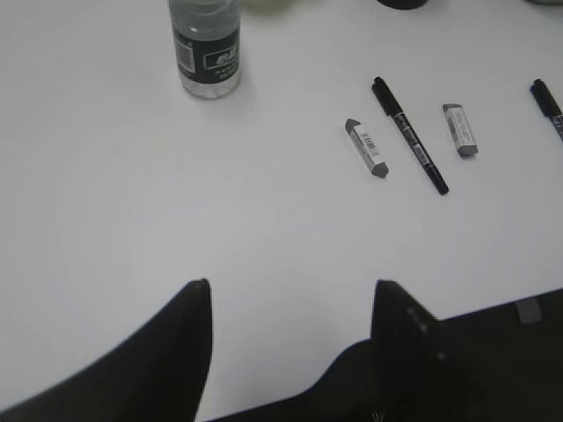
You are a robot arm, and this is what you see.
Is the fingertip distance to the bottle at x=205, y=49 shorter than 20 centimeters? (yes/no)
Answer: no
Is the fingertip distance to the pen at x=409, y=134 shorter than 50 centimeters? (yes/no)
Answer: yes
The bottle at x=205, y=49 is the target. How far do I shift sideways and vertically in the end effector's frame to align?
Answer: 6.9 centimeters left, 5.9 centimeters up
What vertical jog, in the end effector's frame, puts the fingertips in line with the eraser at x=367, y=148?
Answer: 2.7 centimeters down
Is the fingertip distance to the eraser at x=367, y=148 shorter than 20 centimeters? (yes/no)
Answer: no
